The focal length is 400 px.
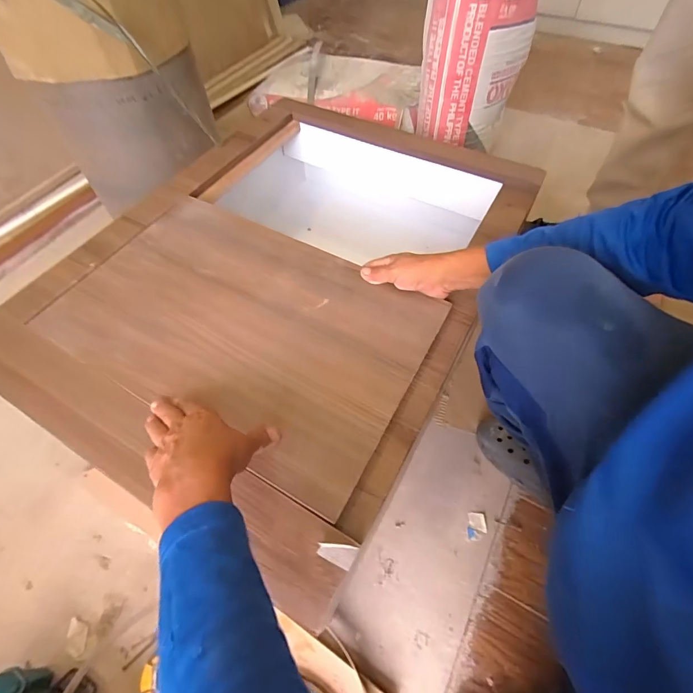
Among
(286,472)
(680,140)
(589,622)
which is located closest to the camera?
(589,622)

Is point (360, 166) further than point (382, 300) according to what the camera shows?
Yes

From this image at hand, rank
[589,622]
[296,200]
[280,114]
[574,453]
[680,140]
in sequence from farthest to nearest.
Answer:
[296,200]
[280,114]
[680,140]
[574,453]
[589,622]

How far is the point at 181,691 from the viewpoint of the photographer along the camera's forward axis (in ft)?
0.74

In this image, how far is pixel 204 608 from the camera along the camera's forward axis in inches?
9.76

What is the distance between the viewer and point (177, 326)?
560 mm

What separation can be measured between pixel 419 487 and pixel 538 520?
19.9 cm

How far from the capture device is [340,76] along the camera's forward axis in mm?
1131

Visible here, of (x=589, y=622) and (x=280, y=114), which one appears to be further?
(x=280, y=114)

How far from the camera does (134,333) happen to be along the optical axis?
0.56 m

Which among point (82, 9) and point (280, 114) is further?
point (280, 114)

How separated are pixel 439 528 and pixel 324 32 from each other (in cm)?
198.7

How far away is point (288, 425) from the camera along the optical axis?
485 mm

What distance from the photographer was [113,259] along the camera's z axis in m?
0.63

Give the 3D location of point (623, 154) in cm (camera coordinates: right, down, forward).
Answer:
(47.3, -33.0, 65.5)

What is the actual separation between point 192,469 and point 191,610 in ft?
0.35

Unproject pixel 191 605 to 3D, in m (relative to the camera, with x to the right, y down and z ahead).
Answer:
(-0.094, 0.157, 0.252)

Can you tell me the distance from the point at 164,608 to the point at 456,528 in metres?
0.50

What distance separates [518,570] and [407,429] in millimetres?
334

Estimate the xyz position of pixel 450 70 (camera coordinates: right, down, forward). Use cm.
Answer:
(23.6, -62.9, 86.2)

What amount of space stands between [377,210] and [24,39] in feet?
2.50

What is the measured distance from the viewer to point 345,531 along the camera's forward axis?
1.442 feet

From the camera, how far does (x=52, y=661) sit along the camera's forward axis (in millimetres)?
583
